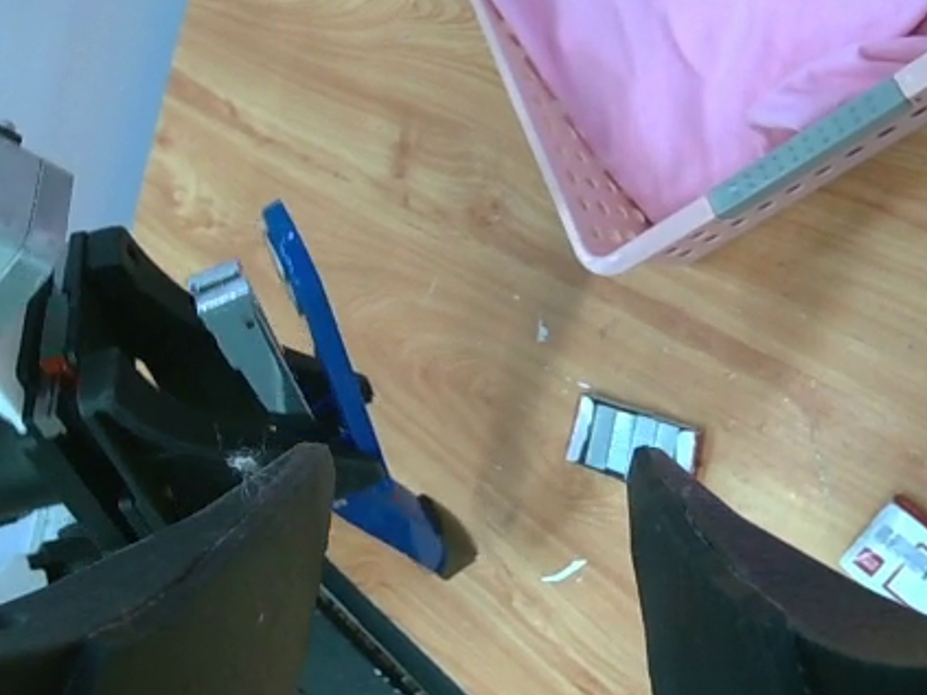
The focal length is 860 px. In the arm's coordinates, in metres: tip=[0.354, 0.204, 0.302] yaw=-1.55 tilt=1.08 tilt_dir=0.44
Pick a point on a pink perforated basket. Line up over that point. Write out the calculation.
Pink perforated basket: at (588, 191)
Going straight down, the gripper lands at: (897, 435)
Error right in the picture: about -0.120 m
Error up in the picture: about 0.115 m
Picture right, in the arm's axes = (cos(yaw), sin(yaw)) = (cos(-1.55), sin(-1.55)) = (0.021, -1.000)
Picture up, in the arm's axes = (-sin(yaw), cos(yaw)) = (1.000, 0.021)
Move = error right * picture right + error up * picture up = -0.120 * (0.021, -1.000) + 0.115 * (1.000, 0.021) = (0.112, 0.122) m
Goal = tip + move = (0.354, 0.204) + (0.112, 0.122) = (0.466, 0.326) m
Length of the move = sqrt(0.112^2 + 0.122^2) = 0.166 m
Lined up before the move (within 0.02 m)? 0.166 >= 0.02, so no
